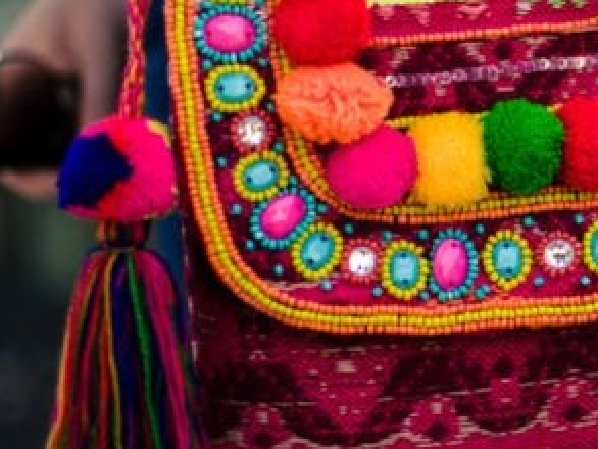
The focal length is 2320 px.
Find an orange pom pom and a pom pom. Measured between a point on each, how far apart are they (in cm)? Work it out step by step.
Orange pom pom: at (331, 103), depth ≈ 61.8 cm
Pom pom: at (119, 172), depth ≈ 62.8 cm
Difference in the image plane ≈ 6.1 cm
Depth difference = 62.8 - 61.8 = 1.0 cm
Total distance = √(difference in the image plane² + depth difference²) = √(6.1² + 1.0²) = 6.2 cm
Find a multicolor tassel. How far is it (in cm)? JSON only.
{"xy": [123, 345], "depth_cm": 64.7}
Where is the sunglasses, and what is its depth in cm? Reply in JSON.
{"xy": [5, 115], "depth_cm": 80.7}
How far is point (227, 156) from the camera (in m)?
0.626
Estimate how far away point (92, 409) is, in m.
0.652
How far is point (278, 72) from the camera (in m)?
0.629
